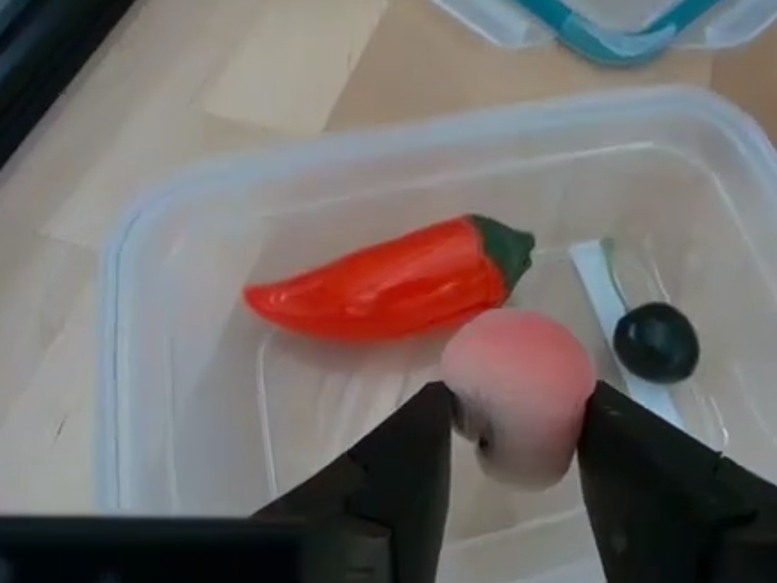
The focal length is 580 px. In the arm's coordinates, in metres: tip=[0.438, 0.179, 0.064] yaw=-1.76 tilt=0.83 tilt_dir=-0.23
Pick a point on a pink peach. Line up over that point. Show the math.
Pink peach: pixel (517, 394)
Where the gripper would land: (518, 408)
Gap right in the picture ≈ -0.002 m
Gap up in the picture ≈ -0.001 m
Picture right, in the arm's axes = (cos(yaw), sin(yaw)) = (cos(-1.76), sin(-1.76)) = (-0.188, -0.982)
Picture up, in the arm's axes = (-sin(yaw), cos(yaw)) = (0.982, -0.188)
Move = gap right · picture right + gap up · picture up = -0.002 · (-0.188, -0.982) + (-0.001) · (0.982, -0.188) = (-0.001, 0.002) m
Target = tip + move = (0.438, 0.179) + (-0.001, 0.002) = (0.437, 0.181) m
Distance to move = √((-0.001)² + 0.002²) = 0.002 m
Lined up before moving (within 0.02 m)? 0.002 < 0.02, so yes
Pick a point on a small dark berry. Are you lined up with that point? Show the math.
Small dark berry: pixel (654, 343)
Where the gripper would land: (518, 408)
Gap right in the picture ≈ 0.045 m
Gap up in the picture ≈ 0.034 m
Picture right, in the arm's axes = (cos(yaw), sin(yaw)) = (cos(-1.76), sin(-1.76)) = (-0.188, -0.982)
Picture up, in the arm's axes = (-sin(yaw), cos(yaw)) = (0.982, -0.188)
Move = gap right · picture right + gap up · picture up = 0.045 · (-0.188, -0.982) + 0.034 · (0.982, -0.188) = (0.025, -0.051) m
Target = tip + move = (0.438, 0.179) + (0.025, -0.051) = (0.463, 0.128) m
Distance to move = √(0.025² + (-0.051)²) = 0.057 m
Lined up (within 0.02 m)? 0.057 ≥ 0.02, so no
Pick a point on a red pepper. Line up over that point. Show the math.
Red pepper: pixel (380, 286)
Where the gripper would land: (518, 408)
Gap right in the picture ≈ -0.033 m
Gap up in the picture ≈ 0.048 m
Picture right, in the arm's axes = (cos(yaw), sin(yaw)) = (cos(-1.76), sin(-1.76)) = (-0.188, -0.982)
Picture up, in the arm's axes = (-sin(yaw), cos(yaw)) = (0.982, -0.188)
Move = gap right · picture right + gap up · picture up = -0.033 · (-0.188, -0.982) + 0.048 · (0.982, -0.188) = (0.053, 0.023) m
Target = tip + move = (0.438, 0.179) + (0.053, 0.023) = (0.491, 0.202) m
Distance to move = √(0.053² + 0.023²) = 0.058 m
Lined up before moving (within 0.02 m)? 0.058 ≥ 0.02, so no
